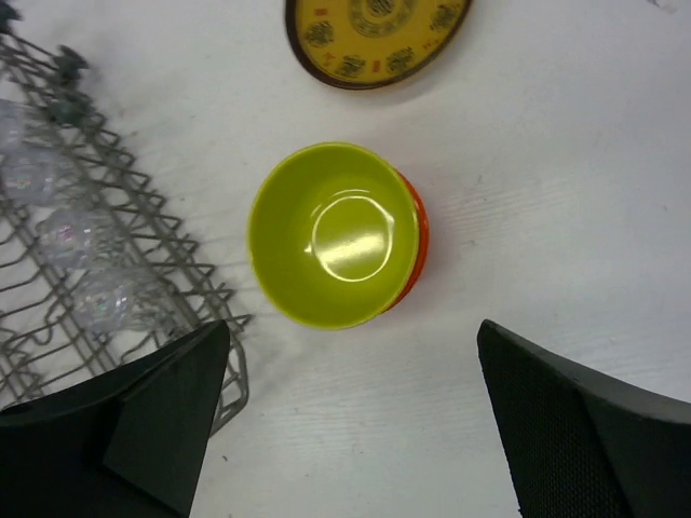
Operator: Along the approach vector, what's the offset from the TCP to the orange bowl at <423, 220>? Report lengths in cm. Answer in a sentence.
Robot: The orange bowl at <423, 220> lies ahead of the gripper tips, along the gripper axis, by 10.9 cm.
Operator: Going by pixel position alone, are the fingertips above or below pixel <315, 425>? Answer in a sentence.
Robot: The fingertips appear above pixel <315, 425> in the picture.
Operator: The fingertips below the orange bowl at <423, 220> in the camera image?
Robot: Yes.
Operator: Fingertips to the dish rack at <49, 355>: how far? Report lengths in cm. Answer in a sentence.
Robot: Measured at the fingertips, my distance to the dish rack at <49, 355> is 44.0 cm.
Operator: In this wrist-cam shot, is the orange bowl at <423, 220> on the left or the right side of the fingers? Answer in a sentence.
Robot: Measured against the claw, the orange bowl at <423, 220> lies right.
